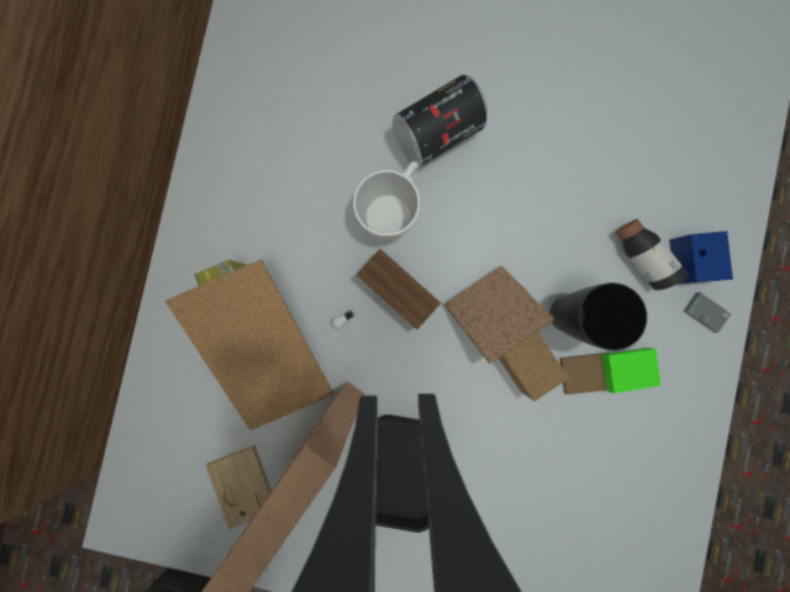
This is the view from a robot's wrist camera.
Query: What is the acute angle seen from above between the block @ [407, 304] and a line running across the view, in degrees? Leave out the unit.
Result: 42
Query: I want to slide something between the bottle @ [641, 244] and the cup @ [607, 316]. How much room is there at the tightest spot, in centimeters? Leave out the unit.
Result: 8.1
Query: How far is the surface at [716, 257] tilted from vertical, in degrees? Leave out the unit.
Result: 90
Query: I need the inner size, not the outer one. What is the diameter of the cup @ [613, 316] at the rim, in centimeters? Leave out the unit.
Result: 7.5
